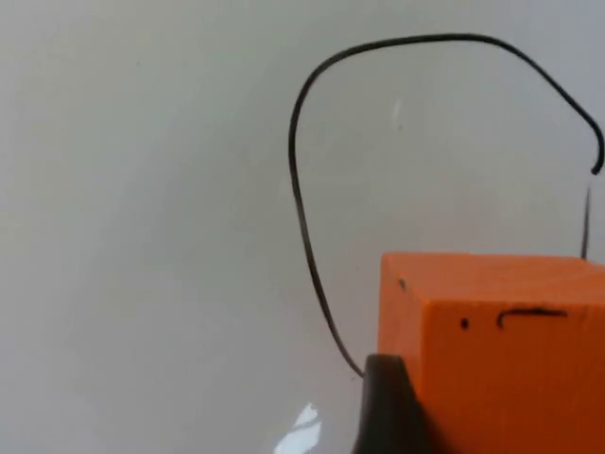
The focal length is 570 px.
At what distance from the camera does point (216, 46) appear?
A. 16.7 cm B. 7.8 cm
A
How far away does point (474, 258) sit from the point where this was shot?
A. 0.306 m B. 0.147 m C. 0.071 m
B
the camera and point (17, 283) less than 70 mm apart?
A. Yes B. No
B
